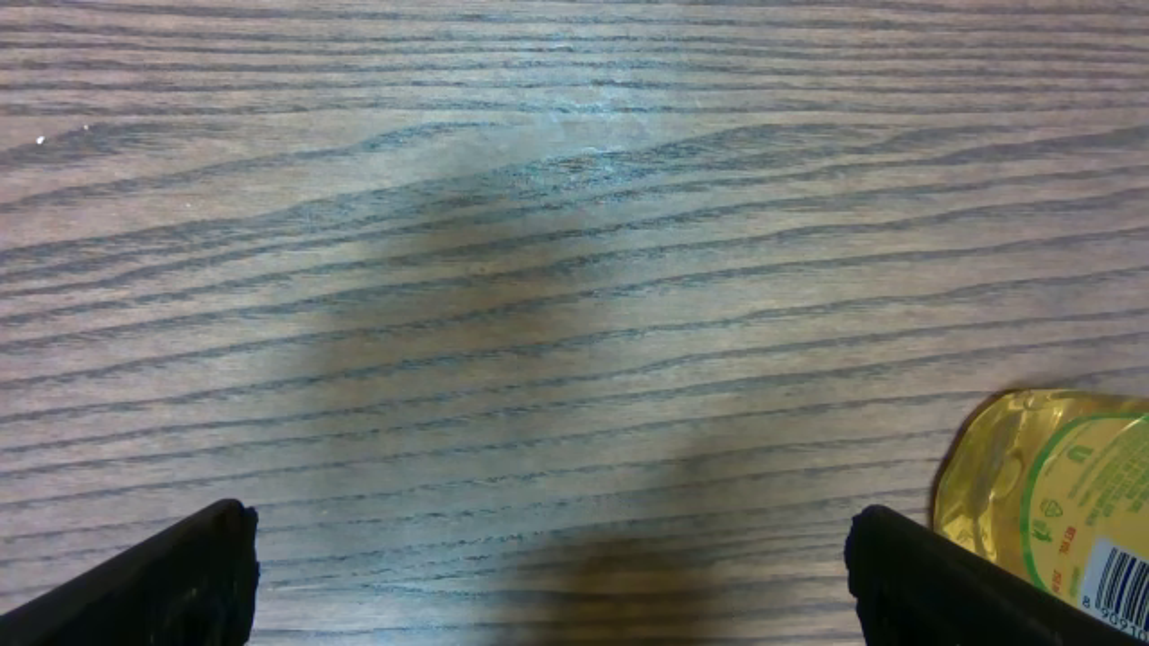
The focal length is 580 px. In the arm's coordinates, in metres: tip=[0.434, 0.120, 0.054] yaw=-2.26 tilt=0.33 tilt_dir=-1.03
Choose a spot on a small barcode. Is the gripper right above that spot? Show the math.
Small barcode: at (1119, 585)
Spot straight below the gripper: (543, 427)
Offset right in the picture ≈ 0.114 m
Offset up in the picture ≈ -0.020 m
Picture right, in the arm's axes = (cos(yaw), sin(yaw)) = (cos(-2.26), sin(-2.26)) = (-0.636, -0.772)
Picture up, in the arm's axes = (-sin(yaw), cos(yaw)) = (0.772, -0.636)
Move = offset right * picture right + offset up * picture up = 0.114 * (-0.636, -0.772) + (-0.020) * (0.772, -0.636) = (-0.088, -0.075) m
Target = tip + move = (0.434, 0.120) + (-0.088, -0.075) = (0.346, 0.045) m
Distance to move = sqrt((-0.088)^2 + (-0.075)^2) = 0.116 m
Lined up (within 0.02 m)? 0.116 >= 0.02, so no
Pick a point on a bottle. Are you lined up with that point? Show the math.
Bottle: at (1043, 483)
Spot straight below the gripper: (543, 427)
Offset right in the picture ≈ 0.116 m
Offset up in the picture ≈ -0.008 m
Picture right, in the arm's axes = (cos(yaw), sin(yaw)) = (cos(-2.26), sin(-2.26)) = (-0.636, -0.772)
Picture up, in the arm's axes = (-sin(yaw), cos(yaw)) = (0.772, -0.636)
Move = offset right * picture right + offset up * picture up = 0.116 * (-0.636, -0.772) + (-0.008) * (0.772, -0.636) = (-0.080, -0.084) m
Target = tip + move = (0.434, 0.120) + (-0.080, -0.084) = (0.354, 0.036) m
Distance to move = sqrt((-0.080)^2 + (-0.084)^2) = 0.116 m
Lined up (within 0.02 m)? 0.116 >= 0.02, so no
